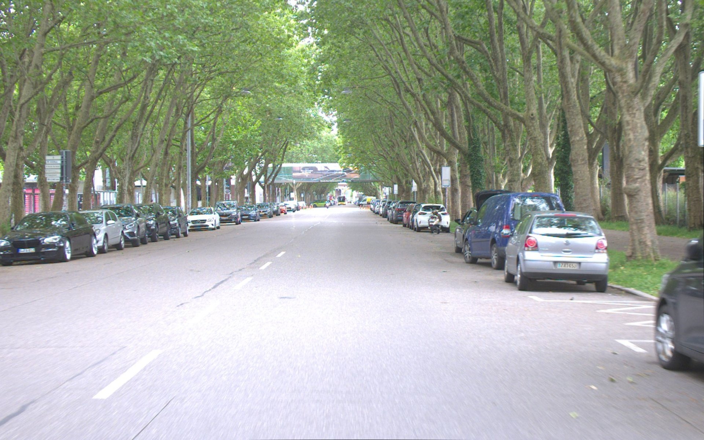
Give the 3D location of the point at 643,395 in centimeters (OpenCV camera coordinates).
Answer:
(241, 147, 1030)

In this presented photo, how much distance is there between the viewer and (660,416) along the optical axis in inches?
361

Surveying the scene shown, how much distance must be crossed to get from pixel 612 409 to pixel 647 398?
0.82 metres

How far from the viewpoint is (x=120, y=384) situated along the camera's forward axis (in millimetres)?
10412

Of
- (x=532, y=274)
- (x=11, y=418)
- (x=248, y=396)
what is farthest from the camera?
(x=532, y=274)

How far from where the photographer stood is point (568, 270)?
73.0ft

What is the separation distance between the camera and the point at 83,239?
3577 centimetres

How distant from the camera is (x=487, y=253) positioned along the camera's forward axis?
31.7m

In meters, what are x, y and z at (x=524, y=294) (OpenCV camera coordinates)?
(3.06, 1.38, 22.02)

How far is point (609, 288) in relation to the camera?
2276 cm

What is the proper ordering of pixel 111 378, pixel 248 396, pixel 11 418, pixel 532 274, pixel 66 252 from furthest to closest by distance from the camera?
pixel 66 252 > pixel 532 274 > pixel 111 378 > pixel 248 396 > pixel 11 418

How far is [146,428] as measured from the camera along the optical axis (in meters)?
8.50

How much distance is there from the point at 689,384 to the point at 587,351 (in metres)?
2.46

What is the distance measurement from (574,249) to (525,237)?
2.58 metres

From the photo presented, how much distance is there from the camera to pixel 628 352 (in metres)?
13.3

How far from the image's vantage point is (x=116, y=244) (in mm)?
40835

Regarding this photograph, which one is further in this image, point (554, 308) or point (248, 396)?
point (554, 308)

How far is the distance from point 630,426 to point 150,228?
38.6 metres

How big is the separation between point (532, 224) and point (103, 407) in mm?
15860

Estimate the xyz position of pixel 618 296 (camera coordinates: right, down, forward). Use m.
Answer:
(4.66, 1.40, 21.78)

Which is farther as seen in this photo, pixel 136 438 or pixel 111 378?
pixel 111 378

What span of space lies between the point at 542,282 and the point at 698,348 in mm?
11664

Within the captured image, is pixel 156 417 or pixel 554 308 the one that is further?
pixel 554 308
